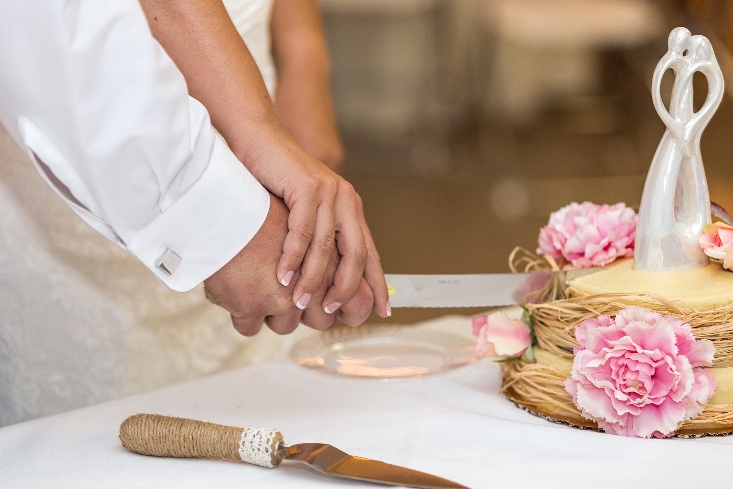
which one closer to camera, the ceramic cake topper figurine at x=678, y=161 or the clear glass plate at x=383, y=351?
The closer one is the ceramic cake topper figurine.
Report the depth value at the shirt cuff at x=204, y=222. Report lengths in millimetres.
Approximately 815 millimetres.
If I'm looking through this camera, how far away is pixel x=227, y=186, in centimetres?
Depth: 81 centimetres.
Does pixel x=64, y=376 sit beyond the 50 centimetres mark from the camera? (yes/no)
Yes
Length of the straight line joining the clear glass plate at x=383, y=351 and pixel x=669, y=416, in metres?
roughly 0.33 metres
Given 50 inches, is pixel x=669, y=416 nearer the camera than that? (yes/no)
Yes
